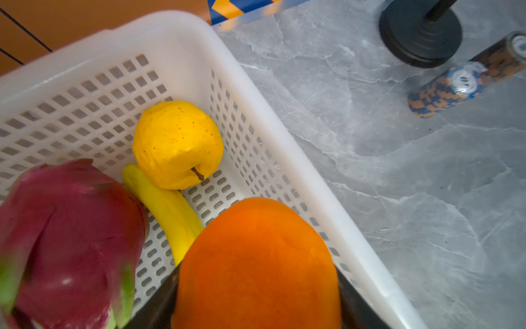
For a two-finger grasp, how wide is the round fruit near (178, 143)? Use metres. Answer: 0.067 m
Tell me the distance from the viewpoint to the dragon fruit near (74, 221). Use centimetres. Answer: 11.9 cm
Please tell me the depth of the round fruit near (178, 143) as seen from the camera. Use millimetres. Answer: 142 mm
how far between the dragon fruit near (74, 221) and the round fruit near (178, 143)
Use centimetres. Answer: 8.0 cm
